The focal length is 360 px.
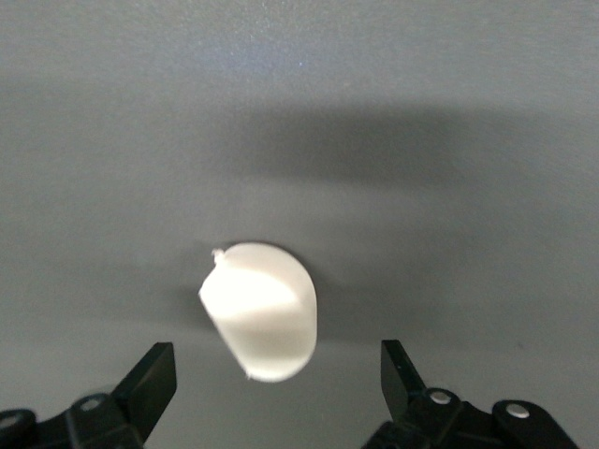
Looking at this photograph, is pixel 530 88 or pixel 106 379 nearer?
pixel 530 88

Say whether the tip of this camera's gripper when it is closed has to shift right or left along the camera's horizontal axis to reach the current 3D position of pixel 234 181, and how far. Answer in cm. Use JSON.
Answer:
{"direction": "left", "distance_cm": 2.0}

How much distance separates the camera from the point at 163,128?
153 millimetres

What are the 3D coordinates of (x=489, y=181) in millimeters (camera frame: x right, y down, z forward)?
(82, -20, 158)

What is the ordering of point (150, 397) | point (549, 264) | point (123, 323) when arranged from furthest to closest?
point (123, 323), point (549, 264), point (150, 397)

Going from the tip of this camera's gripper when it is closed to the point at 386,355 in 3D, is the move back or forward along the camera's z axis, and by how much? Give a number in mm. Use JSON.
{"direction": "back", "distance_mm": 24}

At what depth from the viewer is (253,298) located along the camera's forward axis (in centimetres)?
15.2

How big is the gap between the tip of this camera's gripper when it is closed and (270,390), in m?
0.061

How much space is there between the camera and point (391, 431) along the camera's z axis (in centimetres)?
8.5

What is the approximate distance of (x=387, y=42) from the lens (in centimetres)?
13.7

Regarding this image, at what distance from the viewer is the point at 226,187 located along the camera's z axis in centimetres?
16.3

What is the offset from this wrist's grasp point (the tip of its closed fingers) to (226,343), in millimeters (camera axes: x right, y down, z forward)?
(-32, 2, 37)

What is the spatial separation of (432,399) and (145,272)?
0.144m

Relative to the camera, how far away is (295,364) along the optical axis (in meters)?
0.163

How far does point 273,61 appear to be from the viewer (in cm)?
14.1

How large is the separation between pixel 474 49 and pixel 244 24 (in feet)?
0.288

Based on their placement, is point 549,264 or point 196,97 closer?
point 196,97

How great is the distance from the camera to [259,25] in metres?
0.136

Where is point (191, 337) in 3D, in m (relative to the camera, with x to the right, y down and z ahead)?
(-0.061, 0.060, 0.200)

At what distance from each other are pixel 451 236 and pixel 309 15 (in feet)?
0.370

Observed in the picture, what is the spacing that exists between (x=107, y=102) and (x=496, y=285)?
19.8 centimetres

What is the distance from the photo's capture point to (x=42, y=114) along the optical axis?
15.2cm

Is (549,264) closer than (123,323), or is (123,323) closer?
(549,264)

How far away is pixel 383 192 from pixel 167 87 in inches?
3.97

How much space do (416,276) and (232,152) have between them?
4.18 inches

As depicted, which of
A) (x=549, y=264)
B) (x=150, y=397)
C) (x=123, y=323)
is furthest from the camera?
(x=123, y=323)

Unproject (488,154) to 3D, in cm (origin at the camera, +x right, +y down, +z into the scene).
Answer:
(7.9, -3.1, 15.4)
